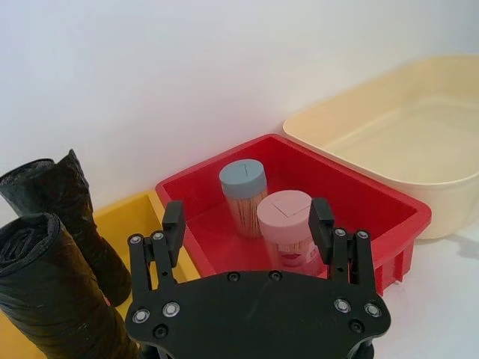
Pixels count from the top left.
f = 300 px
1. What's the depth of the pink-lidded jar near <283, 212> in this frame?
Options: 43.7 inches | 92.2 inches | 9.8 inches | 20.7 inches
9.8 inches
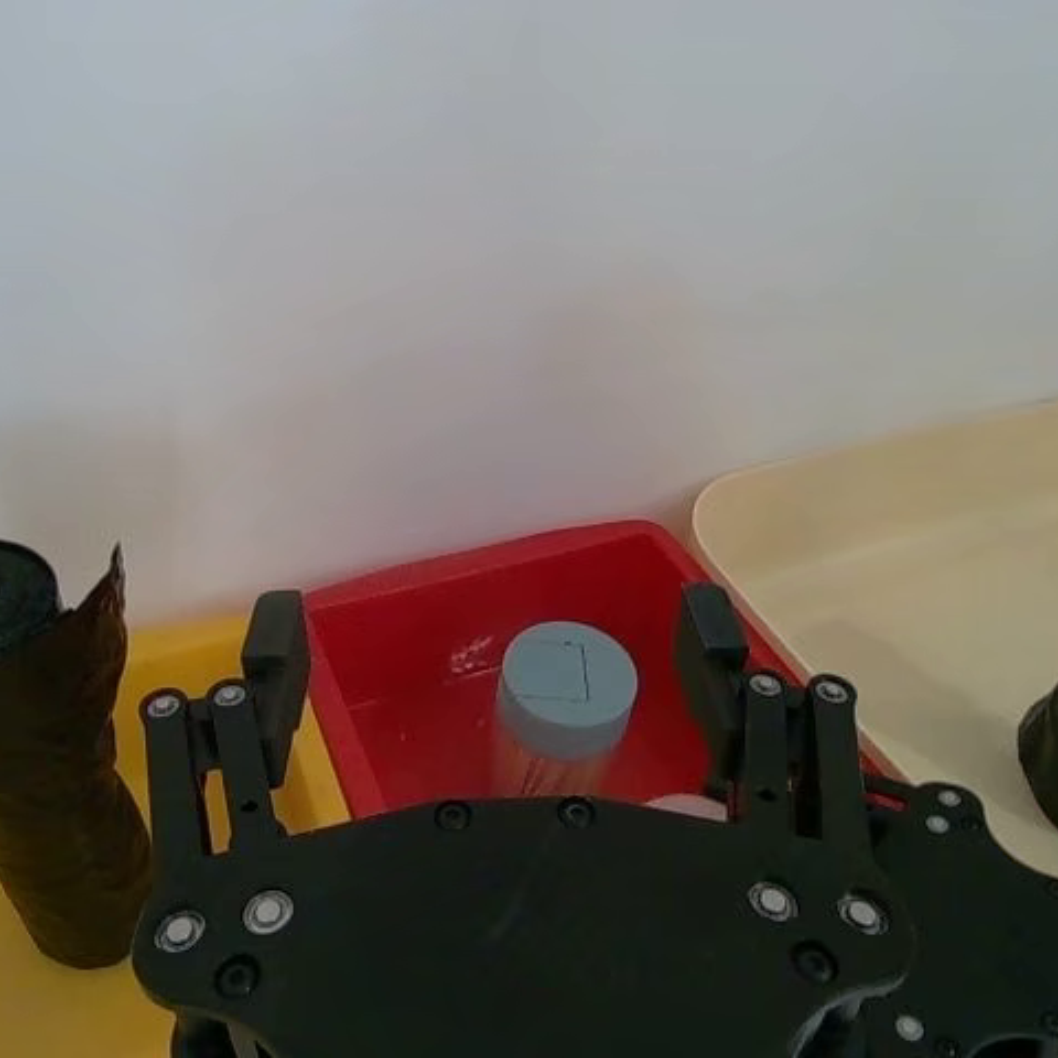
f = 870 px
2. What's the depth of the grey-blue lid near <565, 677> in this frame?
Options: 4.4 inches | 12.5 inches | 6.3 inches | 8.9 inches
12.5 inches
